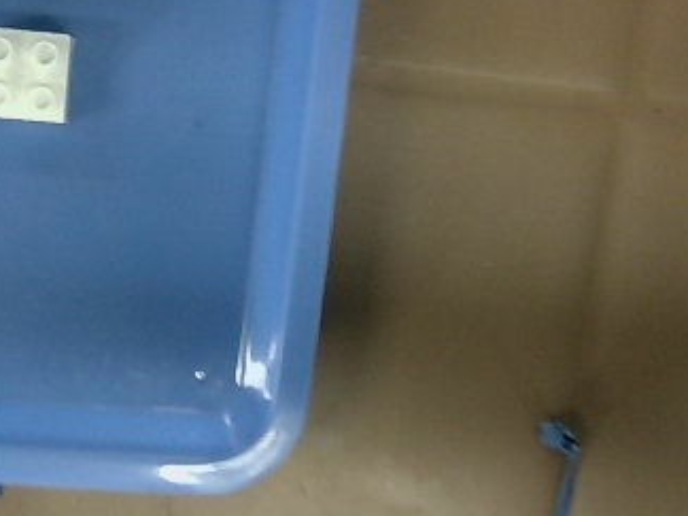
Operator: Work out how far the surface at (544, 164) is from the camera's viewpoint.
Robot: 16.0 inches.
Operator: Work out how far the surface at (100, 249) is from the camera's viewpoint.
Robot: 14.9 inches.
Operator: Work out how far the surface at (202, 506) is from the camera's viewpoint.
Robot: 15.9 inches.
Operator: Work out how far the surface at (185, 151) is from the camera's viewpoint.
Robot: 14.9 inches.
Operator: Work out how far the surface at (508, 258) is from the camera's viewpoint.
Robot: 16.1 inches.
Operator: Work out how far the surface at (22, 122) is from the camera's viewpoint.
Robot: 14.4 inches.
